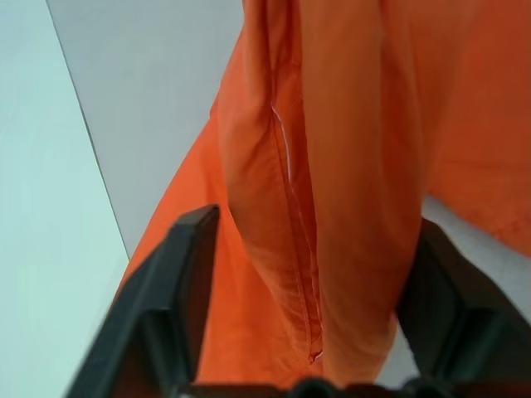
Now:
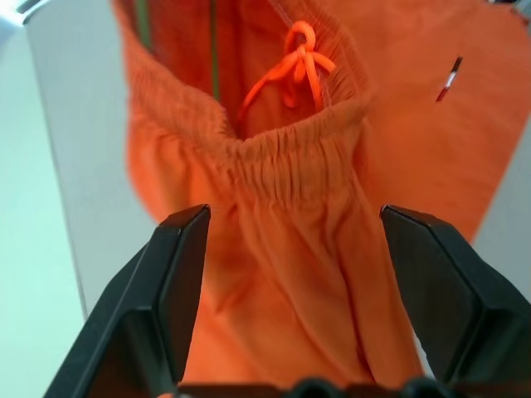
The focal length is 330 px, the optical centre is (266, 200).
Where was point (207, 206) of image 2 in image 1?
on the gripper
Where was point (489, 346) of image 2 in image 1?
on the gripper
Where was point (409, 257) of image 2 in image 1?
on the gripper
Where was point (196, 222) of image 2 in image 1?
on the gripper
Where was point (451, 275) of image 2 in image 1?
on the gripper
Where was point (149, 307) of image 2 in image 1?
on the gripper
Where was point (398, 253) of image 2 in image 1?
on the gripper
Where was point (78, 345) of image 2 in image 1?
on the gripper
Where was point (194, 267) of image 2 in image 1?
on the gripper
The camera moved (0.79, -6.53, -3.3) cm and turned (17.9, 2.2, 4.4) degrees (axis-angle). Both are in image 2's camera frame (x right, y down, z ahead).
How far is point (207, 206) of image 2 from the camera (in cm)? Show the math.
In image 1: it moves with the camera, so can't triangulate
Depth ≈ 9.7 cm
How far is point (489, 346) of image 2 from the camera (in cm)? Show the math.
In image 1: it moves with the camera, so can't triangulate
Depth ≈ 6.3 cm
